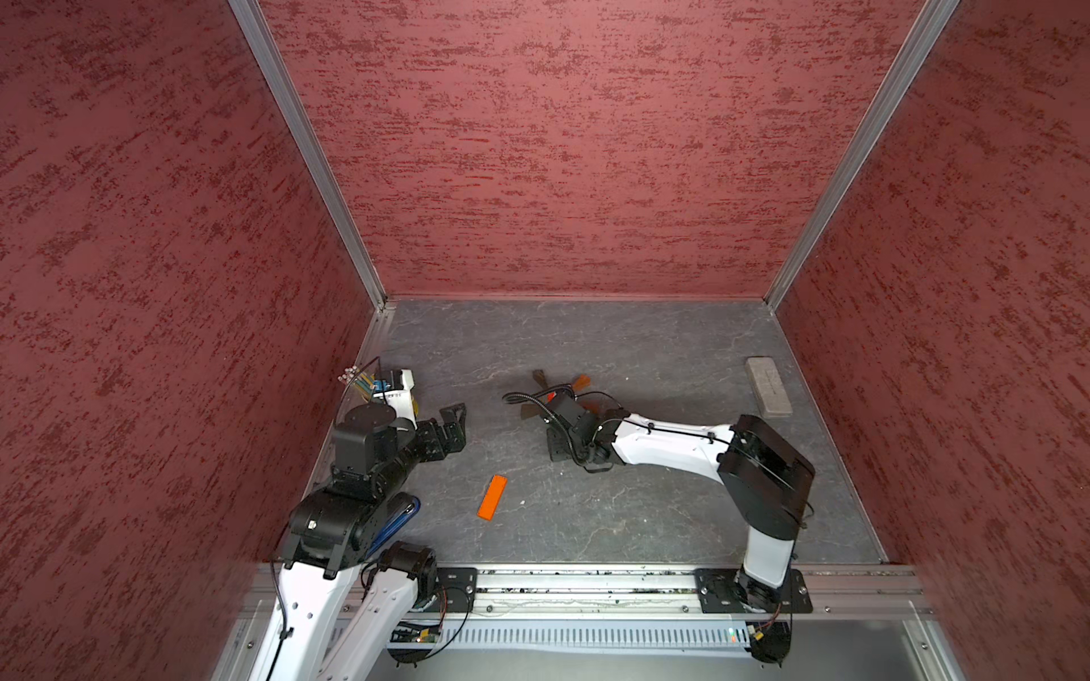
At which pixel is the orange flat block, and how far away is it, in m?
(496, 487), 0.872 m
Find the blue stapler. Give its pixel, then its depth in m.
(388, 534), 0.807 m
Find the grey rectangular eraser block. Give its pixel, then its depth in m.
(762, 370), 1.037 m
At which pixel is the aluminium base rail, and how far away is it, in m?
(498, 588), 0.769 m
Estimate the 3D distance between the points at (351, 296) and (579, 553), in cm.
87.2
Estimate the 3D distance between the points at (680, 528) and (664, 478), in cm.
10.3
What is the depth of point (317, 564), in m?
0.422
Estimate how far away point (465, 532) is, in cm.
82.3
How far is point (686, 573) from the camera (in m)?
0.790
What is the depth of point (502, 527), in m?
0.828
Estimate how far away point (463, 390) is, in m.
1.034
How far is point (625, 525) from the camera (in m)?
0.834
